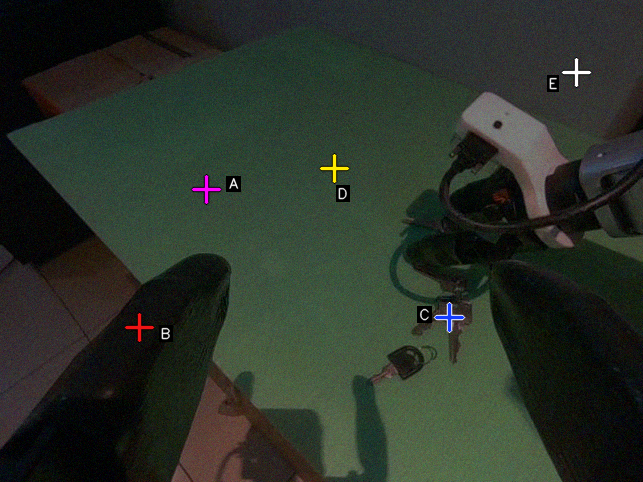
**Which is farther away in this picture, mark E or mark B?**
mark E

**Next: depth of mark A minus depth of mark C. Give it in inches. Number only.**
3.6

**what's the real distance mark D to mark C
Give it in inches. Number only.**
7.7

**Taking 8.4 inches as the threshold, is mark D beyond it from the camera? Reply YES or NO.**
YES

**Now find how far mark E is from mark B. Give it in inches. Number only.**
21.0

